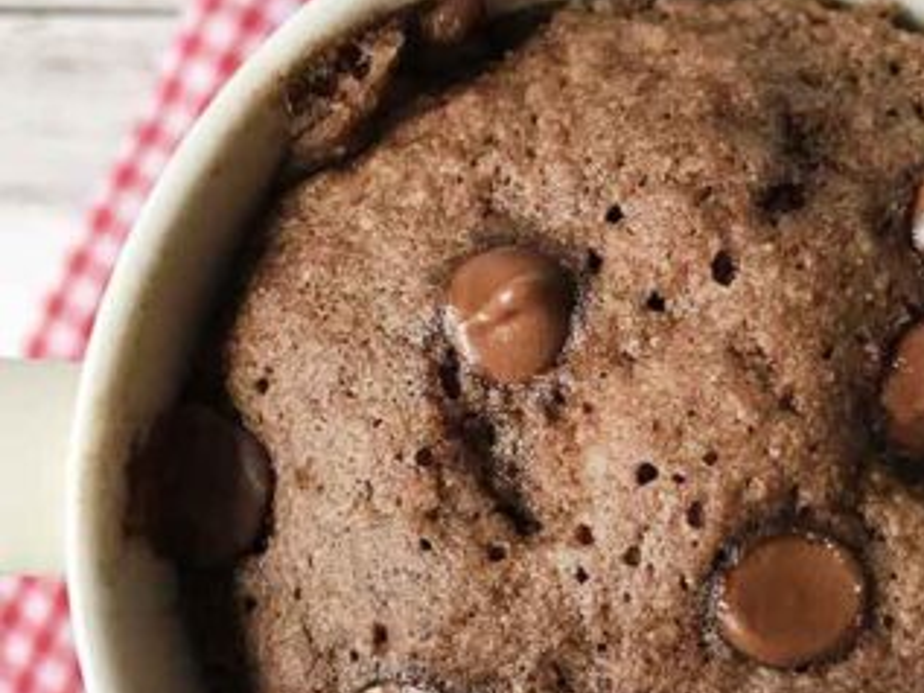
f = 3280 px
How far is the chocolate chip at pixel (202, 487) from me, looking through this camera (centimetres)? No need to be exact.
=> The estimated depth of the chocolate chip at pixel (202, 487) from the camera is 23 cm.
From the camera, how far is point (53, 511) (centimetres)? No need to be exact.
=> The distance between the camera and point (53, 511) comes out to 23 cm.
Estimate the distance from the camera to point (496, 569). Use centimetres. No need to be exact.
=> From the viewpoint of this photo, point (496, 569) is 22 cm away.
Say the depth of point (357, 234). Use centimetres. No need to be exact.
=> As far as I can tell, point (357, 234) is 23 cm from the camera.
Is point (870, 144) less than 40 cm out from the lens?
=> yes
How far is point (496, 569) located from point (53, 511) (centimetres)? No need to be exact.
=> The estimated distance from point (53, 511) to point (496, 569) is 3 cm.
